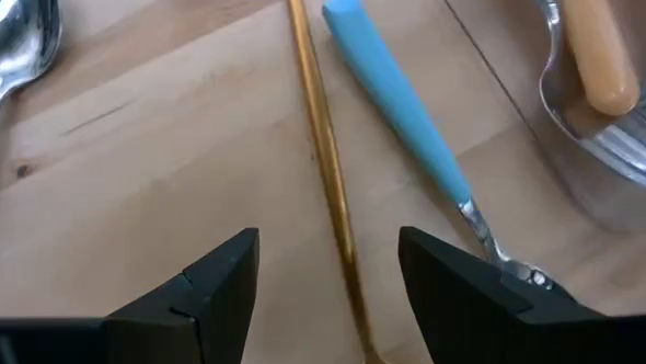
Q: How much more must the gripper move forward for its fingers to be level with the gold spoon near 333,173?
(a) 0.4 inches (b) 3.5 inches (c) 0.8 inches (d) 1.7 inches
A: (c)
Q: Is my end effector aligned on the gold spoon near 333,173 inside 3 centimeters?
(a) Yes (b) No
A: (a)
